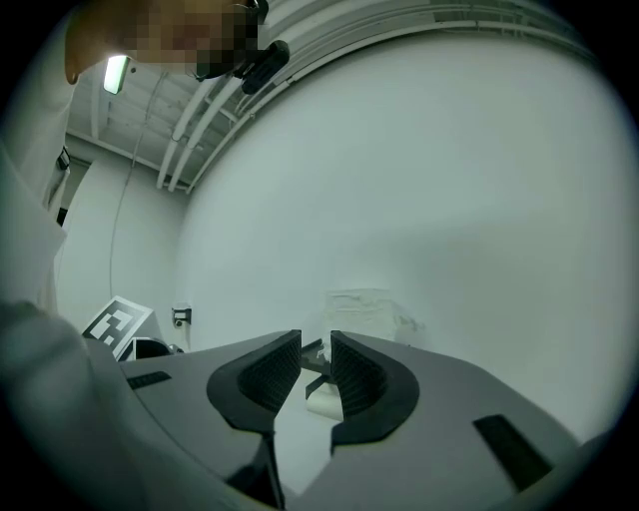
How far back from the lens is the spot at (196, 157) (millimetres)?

1283mm.

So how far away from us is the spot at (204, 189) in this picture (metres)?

1.196m.

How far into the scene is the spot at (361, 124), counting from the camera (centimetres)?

35.0cm.

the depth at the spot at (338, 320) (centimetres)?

17.6cm.

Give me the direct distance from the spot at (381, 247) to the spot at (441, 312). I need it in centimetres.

14.9cm.

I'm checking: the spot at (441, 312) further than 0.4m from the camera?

No.

